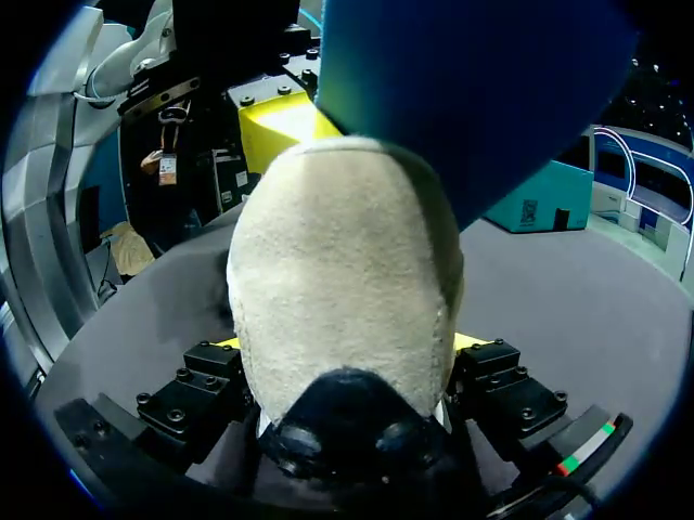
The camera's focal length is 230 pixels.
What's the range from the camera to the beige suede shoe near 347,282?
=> 5cm or so.
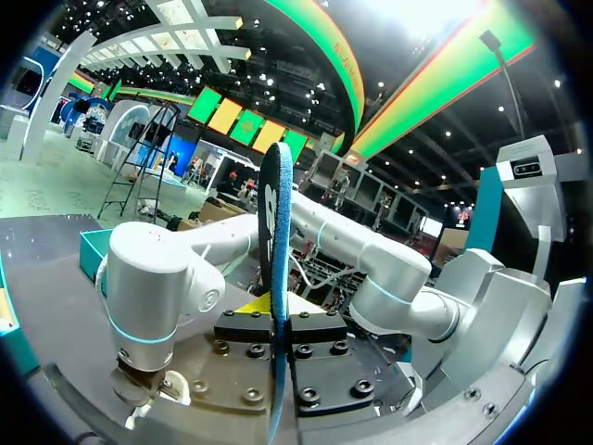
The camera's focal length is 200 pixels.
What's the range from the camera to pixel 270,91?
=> 577cm or so.
